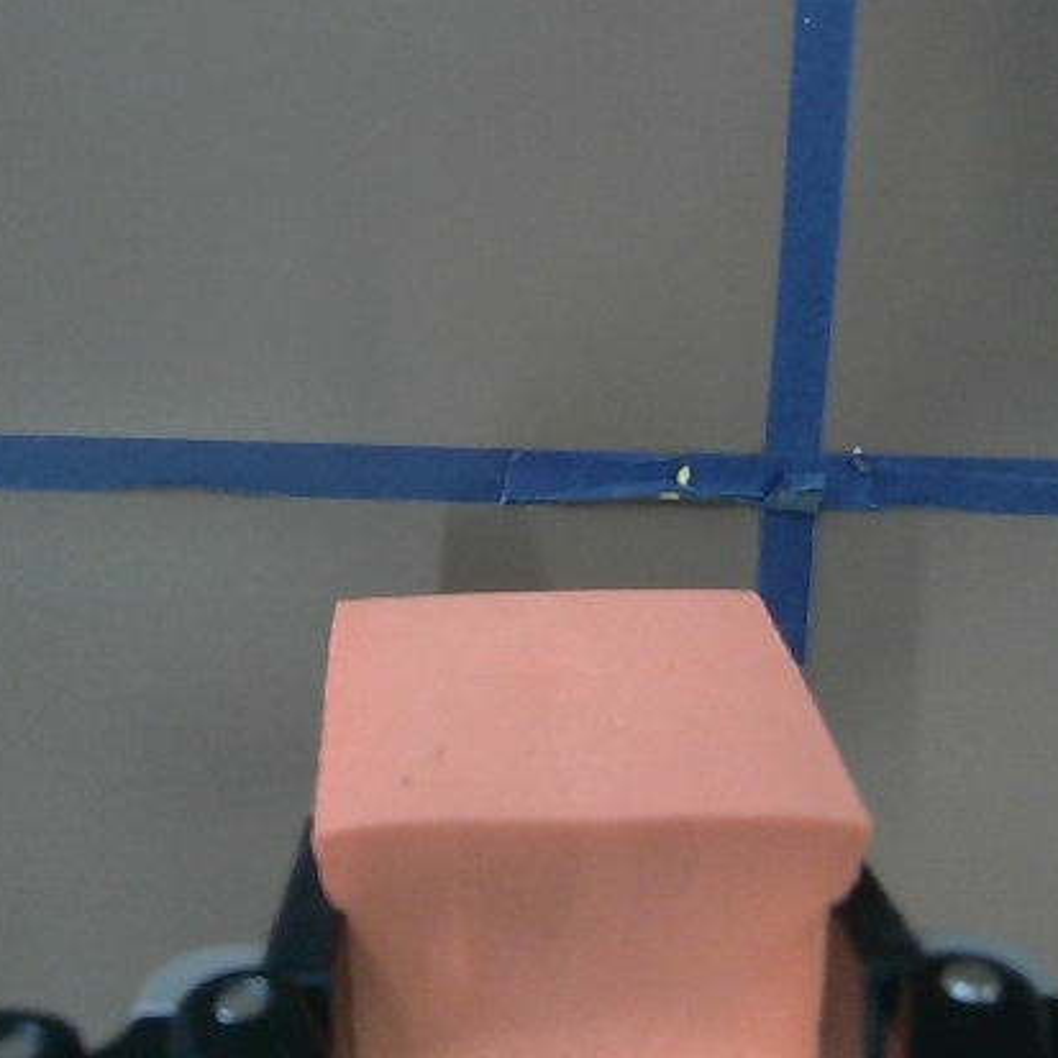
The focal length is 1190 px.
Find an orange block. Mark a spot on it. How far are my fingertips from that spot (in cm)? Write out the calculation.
Where the fingertips would meet: pixel (567, 875), depth ≈ 16.0 cm
Orange block: pixel (590, 815), depth ≈ 14.5 cm
Ahead = object depth - fingertip depth = 14.5 - 16.0 = -1.5 cm
Right of the fingertips ≈ 0.2 cm
Down from the fingertips ≈ -1.3 cm
Straight-line distance = sqrt(ahead^2 + right^2 + down^2) = sqrt((-1.5)^2 + 0.2^2 + (-1.3)^2) = 2.0 cm
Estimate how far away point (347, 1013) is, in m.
0.14
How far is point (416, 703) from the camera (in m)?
0.16
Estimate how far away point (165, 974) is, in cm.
21.4
